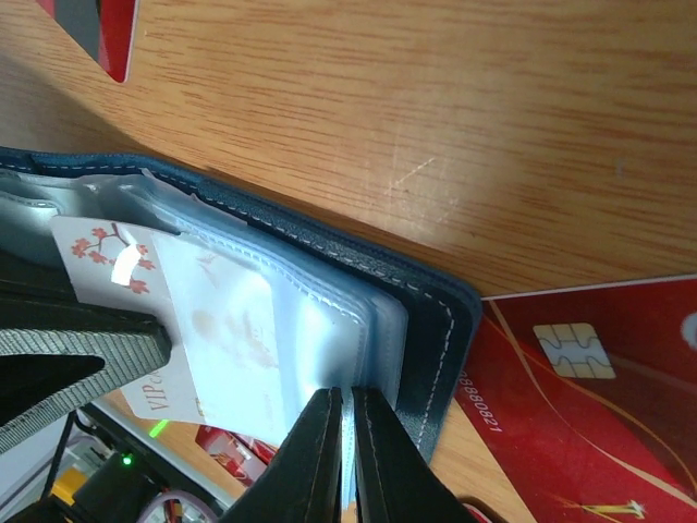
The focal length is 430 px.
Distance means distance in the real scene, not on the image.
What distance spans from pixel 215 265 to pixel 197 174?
0.019 metres

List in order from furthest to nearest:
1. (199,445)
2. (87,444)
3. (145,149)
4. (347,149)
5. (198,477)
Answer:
(87,444), (198,477), (199,445), (145,149), (347,149)

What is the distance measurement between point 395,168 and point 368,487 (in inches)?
1.80

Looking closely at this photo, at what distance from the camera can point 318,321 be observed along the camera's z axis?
8.2 cm

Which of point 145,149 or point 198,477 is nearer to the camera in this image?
point 145,149

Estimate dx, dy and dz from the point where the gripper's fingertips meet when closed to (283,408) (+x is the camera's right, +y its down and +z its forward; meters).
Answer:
(-0.017, 0.006, 0.019)

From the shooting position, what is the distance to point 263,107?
2.64 inches

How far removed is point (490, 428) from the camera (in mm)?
86

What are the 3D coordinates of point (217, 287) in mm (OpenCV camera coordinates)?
(-28, 6, 95)

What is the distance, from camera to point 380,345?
0.078 metres

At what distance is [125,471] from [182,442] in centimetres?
15.8

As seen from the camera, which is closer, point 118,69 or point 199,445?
point 118,69

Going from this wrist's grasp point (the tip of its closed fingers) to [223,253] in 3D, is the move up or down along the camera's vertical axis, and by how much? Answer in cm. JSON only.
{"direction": "up", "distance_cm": 3.5}

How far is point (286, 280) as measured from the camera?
0.081 metres

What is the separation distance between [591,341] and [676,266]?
16 mm

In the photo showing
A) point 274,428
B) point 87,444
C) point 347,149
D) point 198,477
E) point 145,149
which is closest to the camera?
point 347,149

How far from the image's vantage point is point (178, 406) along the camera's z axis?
0.444ft

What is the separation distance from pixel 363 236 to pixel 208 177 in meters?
0.036

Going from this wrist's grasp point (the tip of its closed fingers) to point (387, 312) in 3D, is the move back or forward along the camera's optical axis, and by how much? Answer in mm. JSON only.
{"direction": "back", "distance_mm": 22}

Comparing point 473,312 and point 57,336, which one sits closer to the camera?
point 473,312

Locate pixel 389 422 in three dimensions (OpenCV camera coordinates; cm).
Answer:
(0.8, 2.9, 7.4)

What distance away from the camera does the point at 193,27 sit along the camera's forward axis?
0.065 metres

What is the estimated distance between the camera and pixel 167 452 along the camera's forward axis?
38.2 cm

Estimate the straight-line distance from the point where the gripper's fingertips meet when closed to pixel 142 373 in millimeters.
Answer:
60

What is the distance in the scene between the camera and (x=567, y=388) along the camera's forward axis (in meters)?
0.068

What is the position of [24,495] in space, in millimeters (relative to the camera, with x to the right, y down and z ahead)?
(-500, 368, 661)
